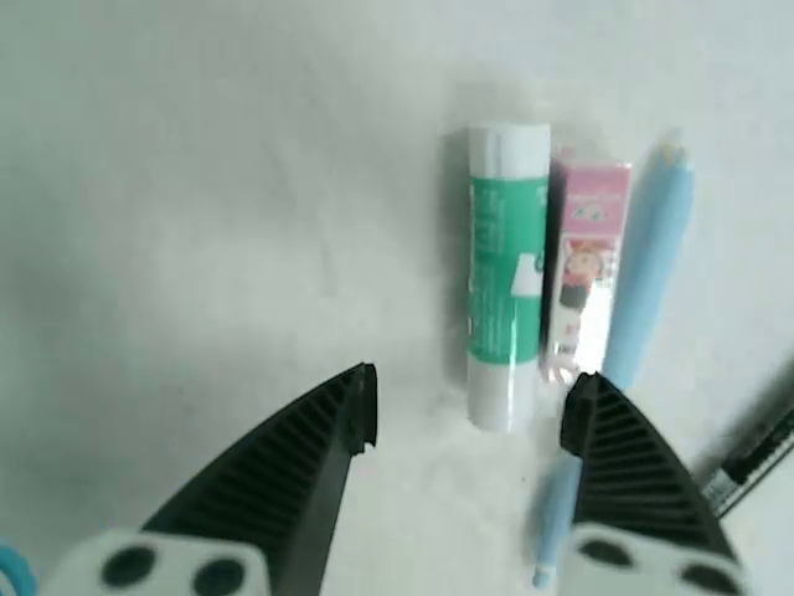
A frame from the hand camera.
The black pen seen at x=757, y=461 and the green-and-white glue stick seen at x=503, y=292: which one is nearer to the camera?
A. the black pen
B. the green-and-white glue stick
B. the green-and-white glue stick
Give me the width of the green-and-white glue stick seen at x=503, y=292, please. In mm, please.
20 mm
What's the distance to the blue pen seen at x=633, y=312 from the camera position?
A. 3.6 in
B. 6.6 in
B. 6.6 in
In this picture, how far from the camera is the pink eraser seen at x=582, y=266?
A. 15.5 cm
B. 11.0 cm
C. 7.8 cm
A. 15.5 cm
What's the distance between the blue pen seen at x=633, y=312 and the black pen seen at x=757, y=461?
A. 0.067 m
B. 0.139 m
A. 0.067 m
